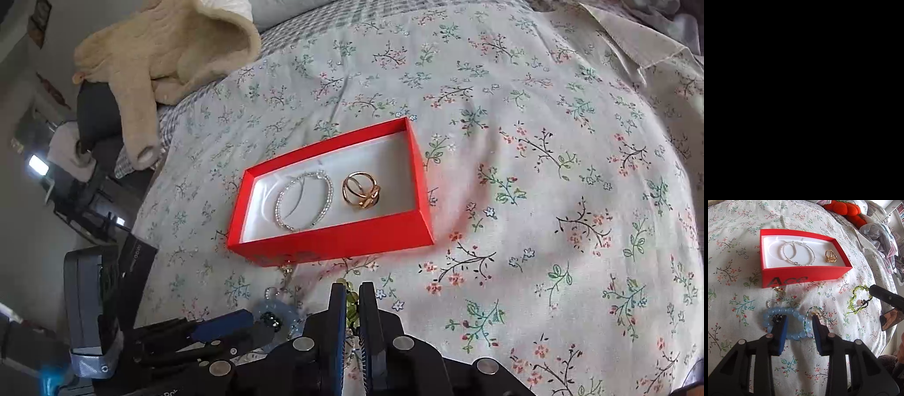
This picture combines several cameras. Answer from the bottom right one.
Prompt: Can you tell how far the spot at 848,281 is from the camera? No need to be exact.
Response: 246 mm

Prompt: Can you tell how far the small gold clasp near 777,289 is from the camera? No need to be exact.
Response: 160 mm

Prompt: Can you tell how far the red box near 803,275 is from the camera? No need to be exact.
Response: 148 mm

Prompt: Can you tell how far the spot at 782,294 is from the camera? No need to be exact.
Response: 160 mm

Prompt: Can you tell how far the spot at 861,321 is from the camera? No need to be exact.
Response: 226 mm

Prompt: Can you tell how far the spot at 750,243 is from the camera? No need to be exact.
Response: 152 mm

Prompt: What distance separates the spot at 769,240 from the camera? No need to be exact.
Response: 133 mm

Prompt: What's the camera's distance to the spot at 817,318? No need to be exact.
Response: 110 mm

